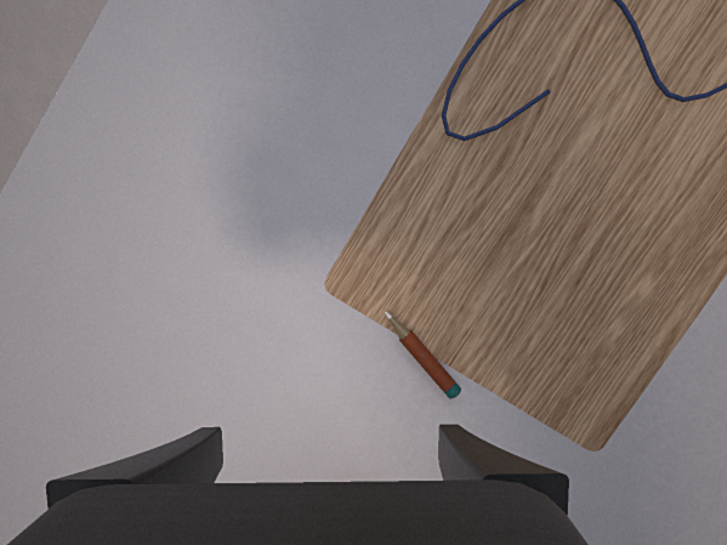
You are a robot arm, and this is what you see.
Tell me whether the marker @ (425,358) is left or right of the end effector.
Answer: Right
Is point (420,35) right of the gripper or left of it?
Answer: Right
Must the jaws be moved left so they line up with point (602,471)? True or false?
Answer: False
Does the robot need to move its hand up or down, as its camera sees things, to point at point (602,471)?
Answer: Down
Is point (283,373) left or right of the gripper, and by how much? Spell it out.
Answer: Left by six centimetres
